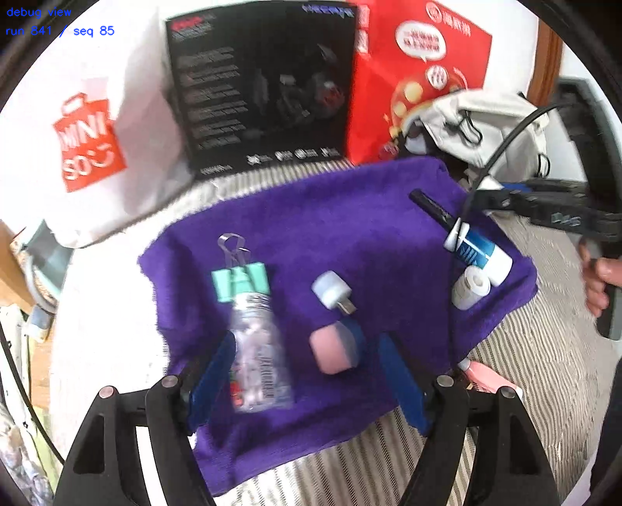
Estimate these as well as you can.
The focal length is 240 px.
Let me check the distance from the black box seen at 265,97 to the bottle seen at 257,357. 26.5 cm.
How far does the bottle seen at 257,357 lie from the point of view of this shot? 13.3 cm.
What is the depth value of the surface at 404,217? 24.9 cm.
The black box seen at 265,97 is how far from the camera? 21.9 cm.
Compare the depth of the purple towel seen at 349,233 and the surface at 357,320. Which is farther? The purple towel seen at 349,233.
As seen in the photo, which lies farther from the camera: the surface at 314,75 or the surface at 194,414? The surface at 314,75.
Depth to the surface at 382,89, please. 21.8 cm.
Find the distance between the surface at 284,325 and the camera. 17.9 cm.
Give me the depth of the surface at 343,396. 14.8 cm.
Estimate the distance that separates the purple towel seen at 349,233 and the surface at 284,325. 11.2 cm.
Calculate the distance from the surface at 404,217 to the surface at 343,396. 19.6 cm.
